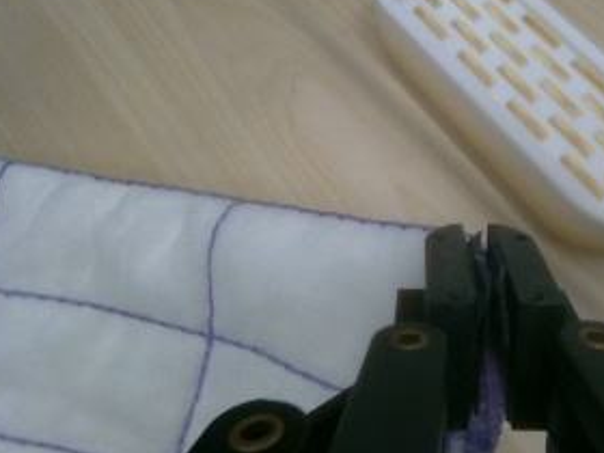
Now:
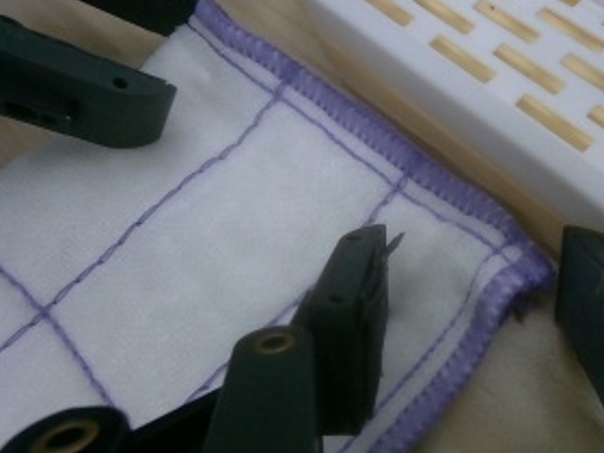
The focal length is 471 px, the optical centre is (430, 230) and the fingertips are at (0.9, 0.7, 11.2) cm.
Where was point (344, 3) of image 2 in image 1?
[404, 16]
